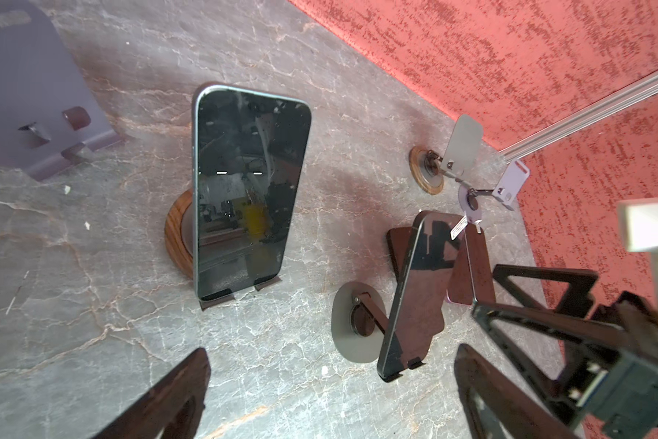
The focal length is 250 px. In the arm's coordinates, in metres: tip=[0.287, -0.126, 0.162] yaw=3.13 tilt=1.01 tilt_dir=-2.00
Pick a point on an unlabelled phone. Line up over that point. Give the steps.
Unlabelled phone: at (245, 191)
Where the gripper would land: (231, 347)
Offset right in the picture ≈ -0.027 m (measured in the arm's xy plane; from this camera angle, the point appears right of the landing spot)
Offset up in the picture ≈ 0.089 m
Picture right, in the arm's axes = (cos(yaw), sin(yaw)) = (cos(3.13), sin(3.13)) = (-1.000, 0.012)
Picture up, in the arm's axes = (-sin(yaw), cos(yaw)) = (-0.012, -1.000)
Move = offset right * picture right + offset up * picture up = -0.027 * (-1.000, 0.012) + 0.089 * (-0.012, -1.000) = (0.026, -0.089) m
Goal = tip + move = (0.287, -0.126) + (0.026, -0.089) = (0.313, -0.215) m
Length of the move = sqrt(0.026^2 + (-0.089)^2) = 0.093 m
Lined up already (within 0.02 m)? 0.093 >= 0.02, so no
